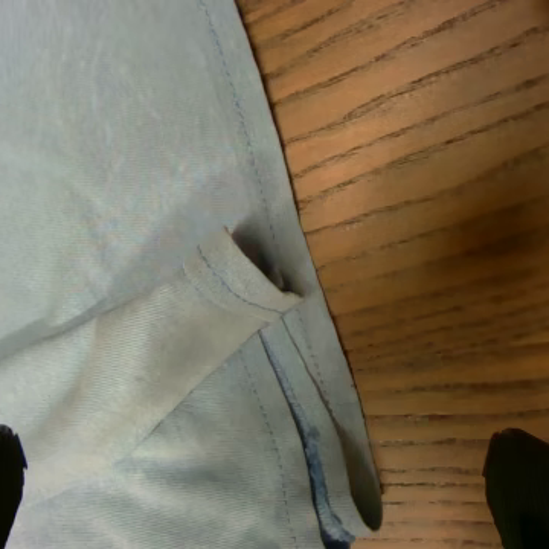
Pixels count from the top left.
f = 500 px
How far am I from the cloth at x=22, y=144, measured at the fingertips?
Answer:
142 mm
